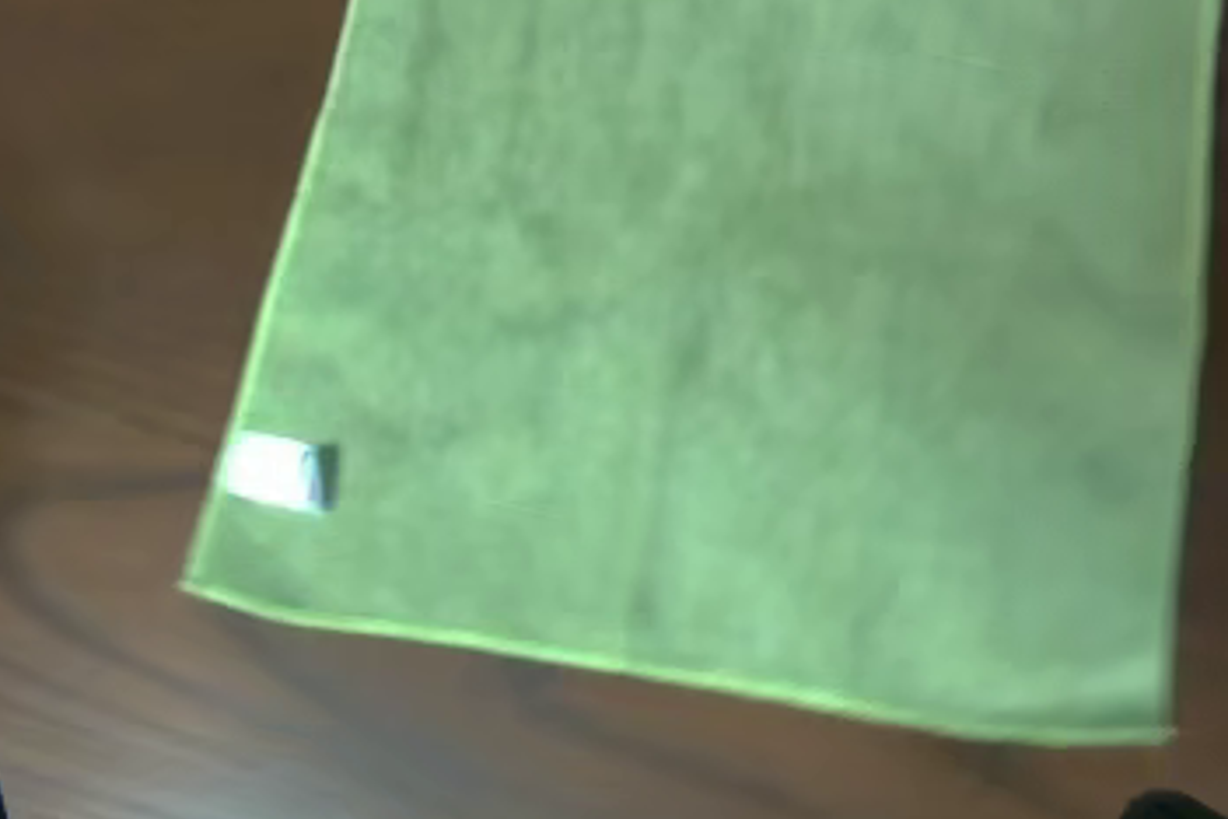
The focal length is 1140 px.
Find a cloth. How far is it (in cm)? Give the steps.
Pixel: (729, 337)
Endpoints: (290, 216), (1197, 291)
Size in pixels = √((1197 - 290)² + (291 - 216)²) = 910 px
Actual size ≈ 30.3 cm
Distance = focal length · actual size / size in pixels = 1140 · 30.3 / 910 = 38.0 cm
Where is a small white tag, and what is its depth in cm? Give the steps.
Pixel: (271, 470)
Endpoints: (224, 461), (327, 481)
Size in pixels = √((327 - 224)² + (481 - 461)²) = 105 px
Actual size ≈ 3.6 cm
Distance = focal length · actual size / size in pixels = 1140 · 3.6 / 105 = 39.1 cm
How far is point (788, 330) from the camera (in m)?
0.372
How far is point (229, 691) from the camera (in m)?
0.363
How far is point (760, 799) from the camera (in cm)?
33.7
